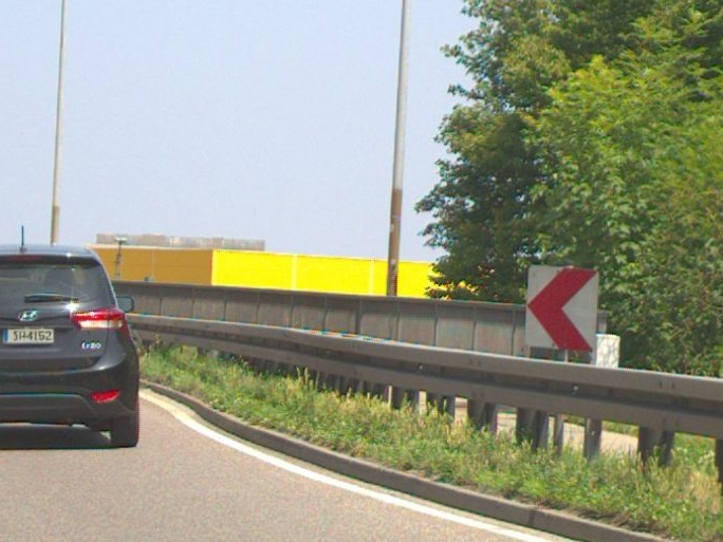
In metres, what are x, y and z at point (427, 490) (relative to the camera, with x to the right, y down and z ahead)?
(0.42, 1.38, 22.85)

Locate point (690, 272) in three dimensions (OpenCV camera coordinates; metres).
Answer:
(3.06, 0.01, 33.77)

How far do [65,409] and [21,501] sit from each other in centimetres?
509

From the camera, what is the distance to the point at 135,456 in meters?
26.8

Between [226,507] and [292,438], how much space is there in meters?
6.65

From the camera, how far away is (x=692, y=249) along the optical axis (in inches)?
1334

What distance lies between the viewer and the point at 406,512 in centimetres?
2116

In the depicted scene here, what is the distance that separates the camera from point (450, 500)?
22.1 metres

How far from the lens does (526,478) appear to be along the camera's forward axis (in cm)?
2116

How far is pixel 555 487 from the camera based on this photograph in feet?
67.3

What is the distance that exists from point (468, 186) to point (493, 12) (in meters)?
2.37

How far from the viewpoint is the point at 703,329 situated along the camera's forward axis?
32.7 m

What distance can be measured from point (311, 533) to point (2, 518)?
2.06 metres

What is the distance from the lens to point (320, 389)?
104 feet

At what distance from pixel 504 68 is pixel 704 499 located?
1241 inches

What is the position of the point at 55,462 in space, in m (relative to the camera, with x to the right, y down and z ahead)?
(-2.29, 1.42, 27.00)

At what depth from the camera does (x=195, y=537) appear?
1935 cm

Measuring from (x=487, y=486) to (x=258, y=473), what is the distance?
3499 mm
